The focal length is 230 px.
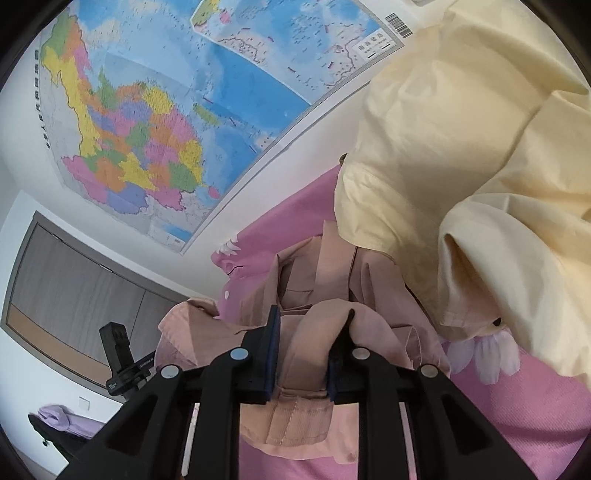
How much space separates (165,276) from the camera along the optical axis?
1.301 meters

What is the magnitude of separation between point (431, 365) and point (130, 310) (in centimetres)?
160.2

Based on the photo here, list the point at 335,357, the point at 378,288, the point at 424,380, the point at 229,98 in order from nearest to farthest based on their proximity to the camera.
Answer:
1. the point at 424,380
2. the point at 335,357
3. the point at 378,288
4. the point at 229,98

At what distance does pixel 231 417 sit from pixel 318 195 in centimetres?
32.8

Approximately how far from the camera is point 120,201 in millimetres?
529

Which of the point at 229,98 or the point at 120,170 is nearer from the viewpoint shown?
the point at 229,98

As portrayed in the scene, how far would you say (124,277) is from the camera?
1.165 metres

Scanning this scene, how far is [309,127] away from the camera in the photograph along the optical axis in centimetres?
25.7

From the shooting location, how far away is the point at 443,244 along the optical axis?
0.066 metres

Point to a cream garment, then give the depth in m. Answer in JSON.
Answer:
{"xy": [480, 166], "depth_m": 0.096}

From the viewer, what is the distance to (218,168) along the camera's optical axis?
1.170 ft

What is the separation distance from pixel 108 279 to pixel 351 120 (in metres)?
1.585

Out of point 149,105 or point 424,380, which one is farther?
point 149,105

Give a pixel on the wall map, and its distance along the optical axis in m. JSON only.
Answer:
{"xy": [166, 111], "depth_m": 0.251}

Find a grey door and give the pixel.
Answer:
(74, 288)

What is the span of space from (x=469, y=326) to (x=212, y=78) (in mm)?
341

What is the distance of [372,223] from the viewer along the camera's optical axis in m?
0.182

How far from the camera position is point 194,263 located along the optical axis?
87.0 cm

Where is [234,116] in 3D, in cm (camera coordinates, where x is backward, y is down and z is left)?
(-25.6, -18.3, 8.5)

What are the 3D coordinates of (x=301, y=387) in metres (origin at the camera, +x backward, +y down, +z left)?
(-0.077, 0.052, -0.001)
